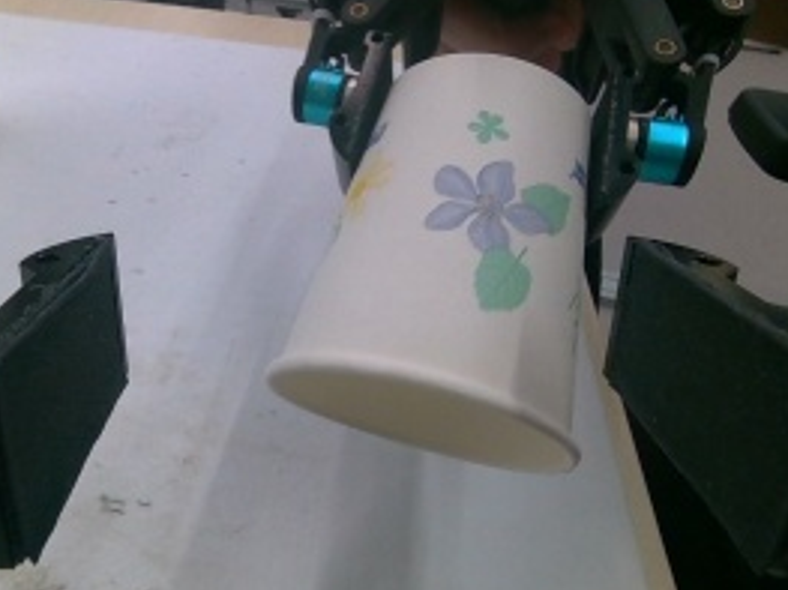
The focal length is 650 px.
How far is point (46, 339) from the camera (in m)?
0.078
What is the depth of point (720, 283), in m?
0.083
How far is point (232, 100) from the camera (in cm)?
42.1
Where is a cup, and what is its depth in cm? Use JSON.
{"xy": [426, 357], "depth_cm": 11.1}
